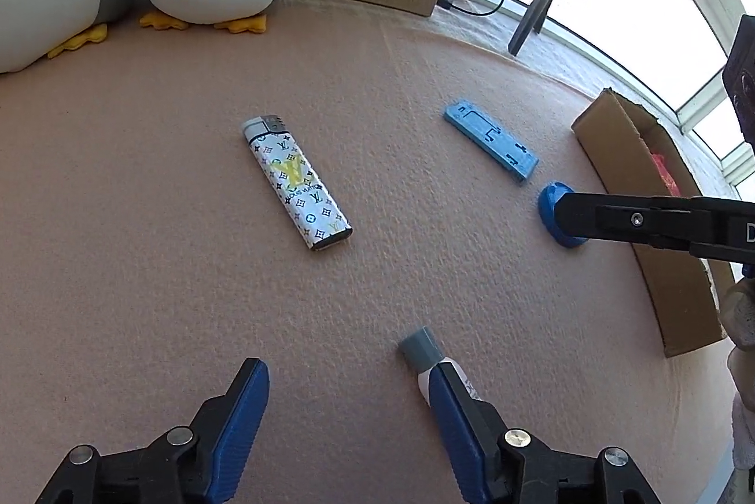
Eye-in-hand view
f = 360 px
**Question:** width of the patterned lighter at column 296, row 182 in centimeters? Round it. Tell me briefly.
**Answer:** Close to 2 cm.

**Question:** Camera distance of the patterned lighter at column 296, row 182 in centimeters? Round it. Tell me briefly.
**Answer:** About 16 cm.

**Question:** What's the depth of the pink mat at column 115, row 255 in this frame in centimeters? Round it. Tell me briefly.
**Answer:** It's about 14 cm away.

